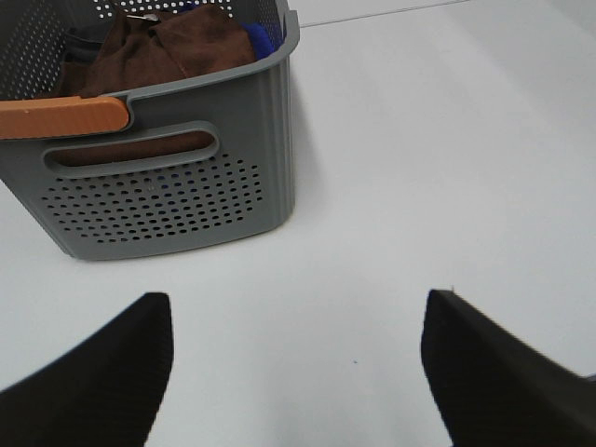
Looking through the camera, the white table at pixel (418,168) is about 50 cm away.
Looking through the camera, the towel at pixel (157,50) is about 46 cm away.
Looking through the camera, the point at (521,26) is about 68 cm away.
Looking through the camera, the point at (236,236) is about 44 cm away.
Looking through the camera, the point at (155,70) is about 44 cm away.
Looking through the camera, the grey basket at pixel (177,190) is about 37 cm away.
